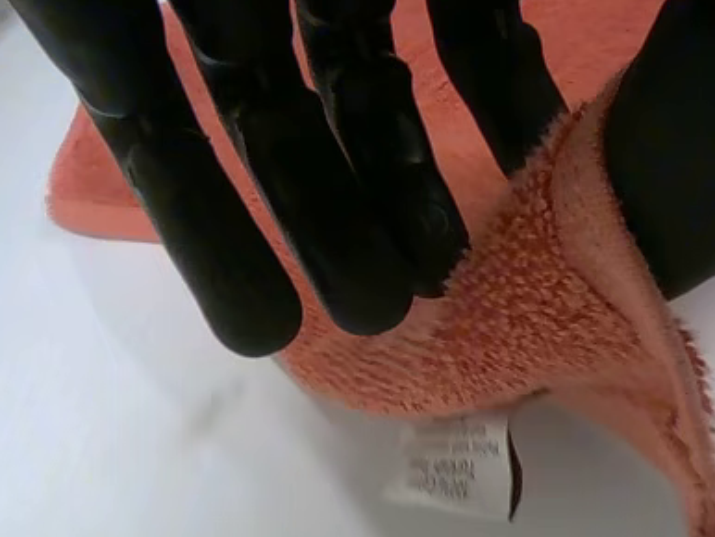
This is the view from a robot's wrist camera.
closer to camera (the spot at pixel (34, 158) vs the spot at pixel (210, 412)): spot at pixel (210, 412)
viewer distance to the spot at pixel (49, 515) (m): 0.27
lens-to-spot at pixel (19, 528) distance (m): 0.28
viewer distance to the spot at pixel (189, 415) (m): 0.26
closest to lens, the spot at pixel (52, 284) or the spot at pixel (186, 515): spot at pixel (186, 515)
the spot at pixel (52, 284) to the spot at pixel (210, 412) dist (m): 0.15
